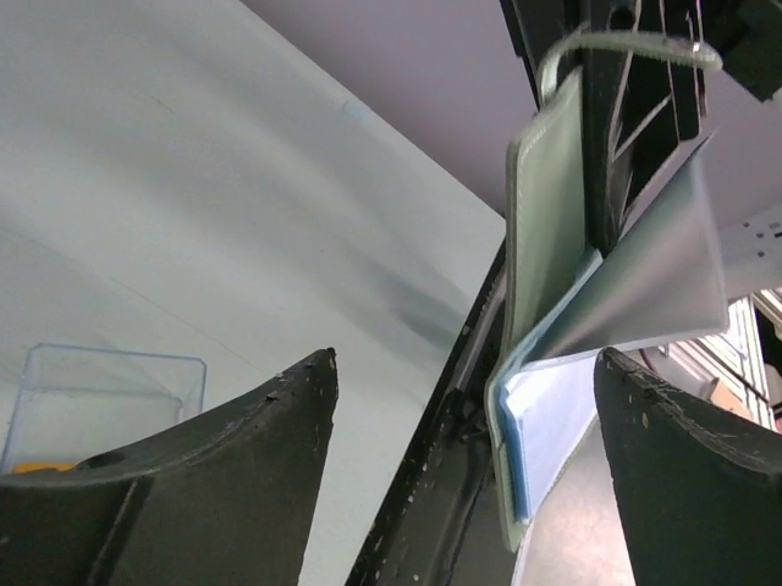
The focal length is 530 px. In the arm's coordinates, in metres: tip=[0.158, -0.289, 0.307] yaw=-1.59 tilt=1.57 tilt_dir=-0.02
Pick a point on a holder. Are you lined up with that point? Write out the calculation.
Holder: at (546, 245)
Going straight down, the gripper lands at: (210, 573)
Error right in the picture ≈ 0.008 m
Error up in the picture ≈ 0.026 m
Picture right, in the arm's axes = (cos(yaw), sin(yaw)) = (cos(-1.59), sin(-1.59)) = (-0.019, -1.000)
Picture up, in the arm's axes = (-sin(yaw), cos(yaw)) = (1.000, -0.019)
Move = error right × picture right + error up × picture up = 0.008 × (-0.019, -1.000) + 0.026 × (1.000, -0.019) = (0.026, -0.008) m
New position = tip + move = (0.158, -0.289) + (0.026, -0.008) = (0.184, -0.297) m
Length of the move = √(0.026² + (-0.008)²) = 0.027 m
Lined up (within 0.02 m)? 0.027 ≥ 0.02, so no
